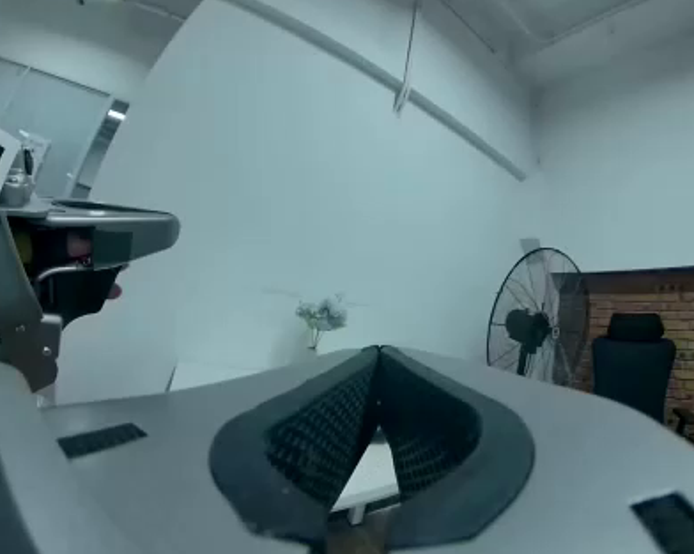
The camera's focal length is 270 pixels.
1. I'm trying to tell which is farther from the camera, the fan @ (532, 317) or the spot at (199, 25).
The fan @ (532, 317)
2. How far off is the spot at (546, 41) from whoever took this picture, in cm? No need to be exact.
115 centimeters
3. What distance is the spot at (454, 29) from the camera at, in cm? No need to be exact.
122 centimeters
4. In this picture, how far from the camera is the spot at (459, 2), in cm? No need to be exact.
115 centimeters
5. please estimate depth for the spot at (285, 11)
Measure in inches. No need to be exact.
31 inches
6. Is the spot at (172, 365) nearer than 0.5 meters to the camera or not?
No
